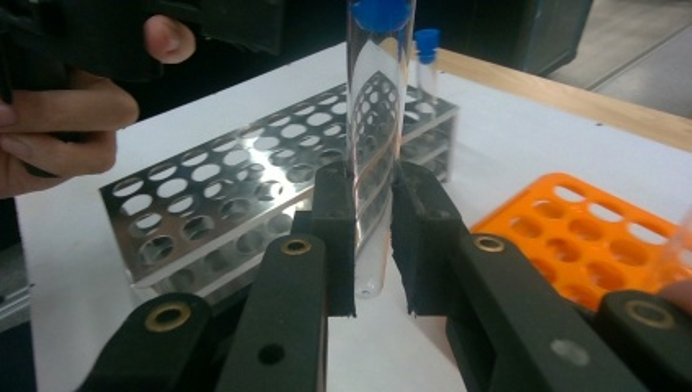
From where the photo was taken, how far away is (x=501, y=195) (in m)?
0.298

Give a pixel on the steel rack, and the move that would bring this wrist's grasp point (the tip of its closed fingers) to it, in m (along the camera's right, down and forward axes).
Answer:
(227, 196), offset (-0.082, -0.006, 0.106)

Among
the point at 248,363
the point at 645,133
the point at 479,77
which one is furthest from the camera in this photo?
the point at 479,77

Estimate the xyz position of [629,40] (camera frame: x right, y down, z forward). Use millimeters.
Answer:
(1676, -921, 2082)

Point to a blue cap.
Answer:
[381,13]

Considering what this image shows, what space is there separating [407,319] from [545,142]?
23.4 cm

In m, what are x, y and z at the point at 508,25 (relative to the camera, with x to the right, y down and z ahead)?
(0.616, -0.645, 1.333)

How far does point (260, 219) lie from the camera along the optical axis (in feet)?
0.677

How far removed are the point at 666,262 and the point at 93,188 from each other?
456 mm

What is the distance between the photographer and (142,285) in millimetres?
180

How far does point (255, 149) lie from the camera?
0.831 ft

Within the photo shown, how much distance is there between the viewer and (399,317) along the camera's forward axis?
0.227m

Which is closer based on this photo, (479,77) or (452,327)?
(452,327)

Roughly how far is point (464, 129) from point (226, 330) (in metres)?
0.354

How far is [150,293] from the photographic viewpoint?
18.6 centimetres

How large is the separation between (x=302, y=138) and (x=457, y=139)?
0.179 meters

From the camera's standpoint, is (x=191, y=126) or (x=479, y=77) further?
(x=479, y=77)

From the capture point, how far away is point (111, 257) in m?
0.289

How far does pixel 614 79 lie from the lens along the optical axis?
1.752 meters
